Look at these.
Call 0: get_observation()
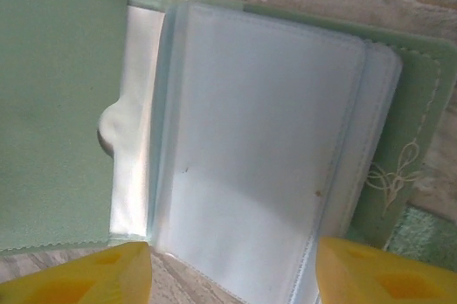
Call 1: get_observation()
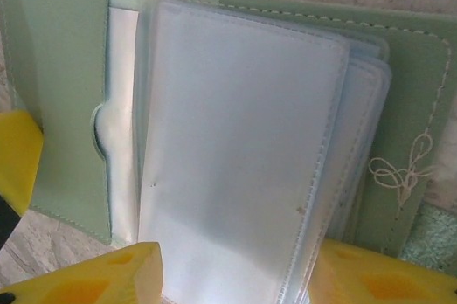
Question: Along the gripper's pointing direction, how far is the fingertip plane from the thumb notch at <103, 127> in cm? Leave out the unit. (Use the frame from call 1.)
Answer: 4.8

